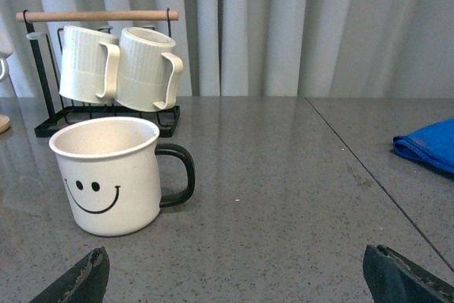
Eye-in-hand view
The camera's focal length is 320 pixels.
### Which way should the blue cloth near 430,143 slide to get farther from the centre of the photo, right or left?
right

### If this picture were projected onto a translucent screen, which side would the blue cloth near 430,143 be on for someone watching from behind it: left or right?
left

